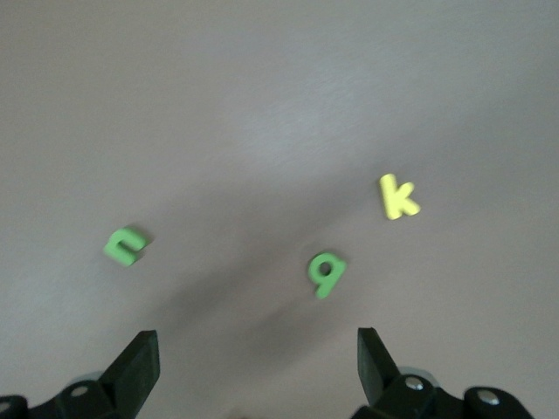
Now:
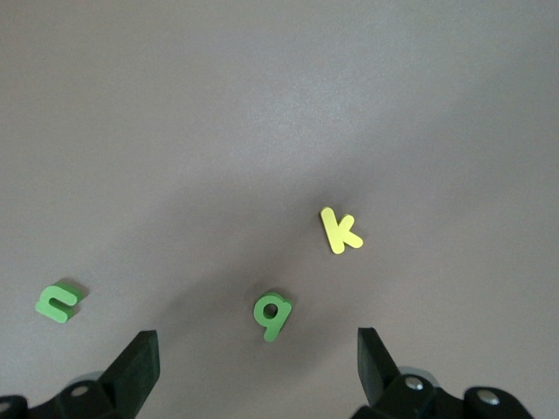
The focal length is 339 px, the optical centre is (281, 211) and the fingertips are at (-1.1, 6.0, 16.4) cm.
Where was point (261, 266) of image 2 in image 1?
[319, 226]
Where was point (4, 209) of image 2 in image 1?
[82, 152]
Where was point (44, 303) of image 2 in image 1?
[113, 245]
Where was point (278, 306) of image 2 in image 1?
[332, 265]
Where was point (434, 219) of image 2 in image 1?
[488, 193]
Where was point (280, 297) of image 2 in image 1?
[335, 257]
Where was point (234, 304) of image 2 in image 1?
[290, 261]
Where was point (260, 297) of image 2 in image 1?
[316, 255]
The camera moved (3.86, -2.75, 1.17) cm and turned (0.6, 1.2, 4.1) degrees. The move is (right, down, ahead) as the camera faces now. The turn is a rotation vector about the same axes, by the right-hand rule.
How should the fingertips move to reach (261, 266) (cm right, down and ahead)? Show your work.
Same point in image 1: (319, 226)
Lens distortion: small
Without the rotation = (319, 226) rotated by (-0.6, -1.2, -4.1) degrees = (313, 227)
Parallax in x = 313 - 261 = 52 px
Pixels from centre = 313 - 281 = 32 px
Depth = (focal length * move right - pixels from centre * move ahead) / parallax = (339 * 3.86 - 32 * 1.17) / 52 = (1308.54 - 37.44) / 52 = 1271.1 / 52 = 24.4 cm
Right of the camera = (x - centre x) * depth / focal length = (261 - 281) * 24.4 / 339 = -1.4 cm
Down from the camera = (y - centre y) * depth / focal length = (266 - 211) * 24.4 / 339 = 4.0 cm
Offset = (right, down, depth) - fingertips = (-1.4, 4.0, 24.4) - (-1.1, 6.0, 16.4) = (-0.3, -2.0, 8.0) cm
Between the fingers? no
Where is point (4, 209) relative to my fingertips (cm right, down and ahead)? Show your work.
Same point in image 1: (82, 152)
Lens distortion: small
Without the rotation = (82, 152) rotated by (-0.6, -1.2, -4.1) degrees = (69, 170)
Parallax in x = 69 - 4 = 65 px
Pixels from centre = 69 - 281 = -212 px
Depth = (focal length * move right - pixels from centre * move ahead) / parallax = (339 * 3.86 - (-212) * 1.17) / 65 = (1308.54 - (-248.04)) / 65 = 1556.58 / 65 = 23.9 cm
Right of the camera: about -19.7 cm
Down from the camera: about -0.1 cm
Offset = (right, down, depth) - fingertips = (-19.7, -0.1, 23.9) - (-1.1, 6.0, 16.4) = (-18.6, -6.1, 7.5) cm
Between the fingers? no
